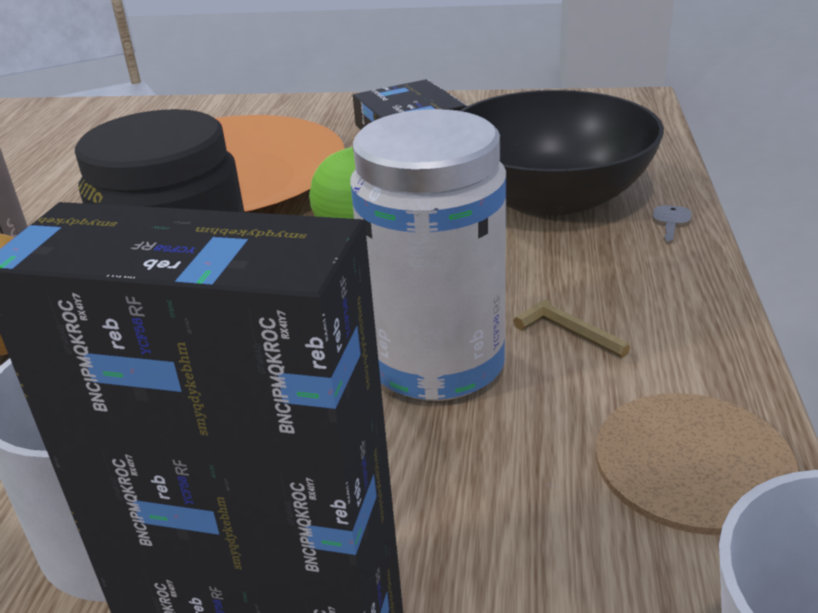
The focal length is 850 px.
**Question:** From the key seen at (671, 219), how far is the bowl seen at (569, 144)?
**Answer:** About 11.7 cm, straight-line.

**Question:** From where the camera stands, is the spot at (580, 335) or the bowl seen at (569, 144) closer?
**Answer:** That would be the spot at (580, 335).

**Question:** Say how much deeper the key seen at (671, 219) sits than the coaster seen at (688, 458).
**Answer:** Estimated 18.7 cm.

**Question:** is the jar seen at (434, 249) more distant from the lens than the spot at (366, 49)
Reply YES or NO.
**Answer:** NO.

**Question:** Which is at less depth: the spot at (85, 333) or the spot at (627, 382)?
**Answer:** The spot at (85, 333), it seems.

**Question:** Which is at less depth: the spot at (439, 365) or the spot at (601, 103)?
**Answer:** The spot at (439, 365) is nearer.

